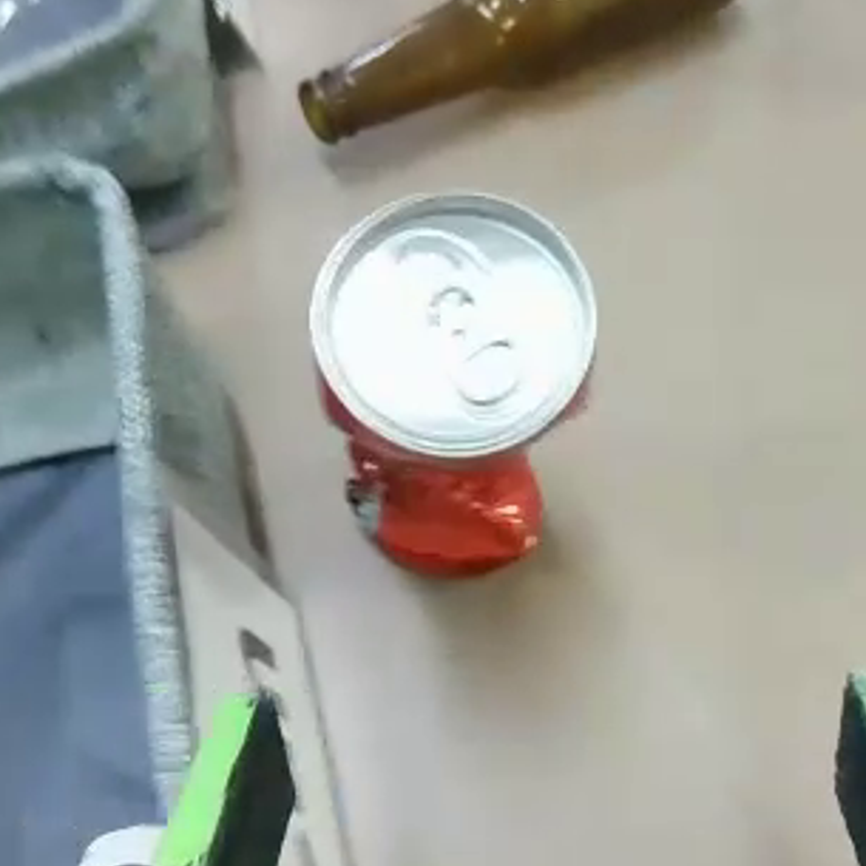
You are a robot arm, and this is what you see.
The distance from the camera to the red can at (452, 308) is 0.189m.
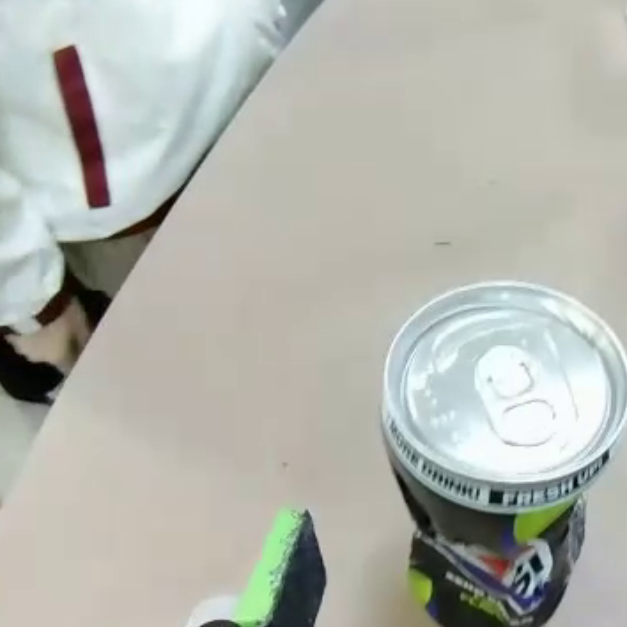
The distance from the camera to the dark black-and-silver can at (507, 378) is 0.134m.
